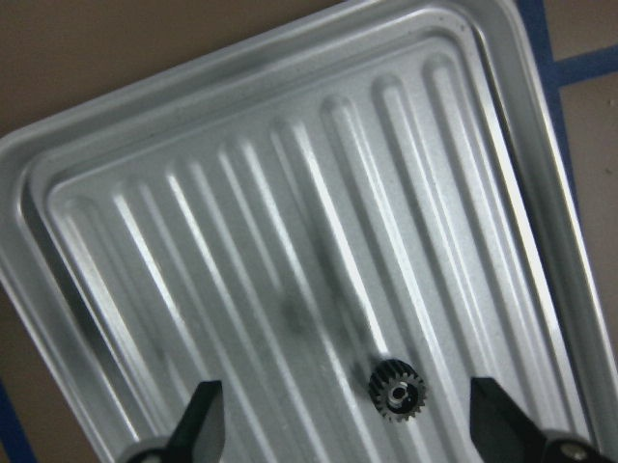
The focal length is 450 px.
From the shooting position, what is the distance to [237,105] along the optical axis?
0.545 ft

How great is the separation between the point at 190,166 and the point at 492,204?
4.75 inches

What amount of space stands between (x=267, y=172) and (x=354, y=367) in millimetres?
89

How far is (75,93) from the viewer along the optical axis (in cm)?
16.2

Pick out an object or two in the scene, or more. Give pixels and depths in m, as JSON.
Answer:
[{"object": "metal tray", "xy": [192, 290], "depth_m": 0.177}]

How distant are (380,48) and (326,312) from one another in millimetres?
104

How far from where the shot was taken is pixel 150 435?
18.6 centimetres

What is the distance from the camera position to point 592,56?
0.177 m

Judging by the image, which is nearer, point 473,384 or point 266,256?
point 473,384

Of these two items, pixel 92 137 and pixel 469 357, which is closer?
pixel 92 137

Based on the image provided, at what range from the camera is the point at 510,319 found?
19.3cm

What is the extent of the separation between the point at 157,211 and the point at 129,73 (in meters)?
0.051

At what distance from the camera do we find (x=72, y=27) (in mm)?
159

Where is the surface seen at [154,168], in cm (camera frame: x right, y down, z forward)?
(-5.8, -2.4, 16.7)

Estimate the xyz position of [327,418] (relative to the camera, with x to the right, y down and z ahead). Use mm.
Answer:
(7, 80, 193)

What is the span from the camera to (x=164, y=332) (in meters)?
0.179

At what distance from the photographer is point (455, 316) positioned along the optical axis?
0.623ft

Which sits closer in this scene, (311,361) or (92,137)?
(92,137)
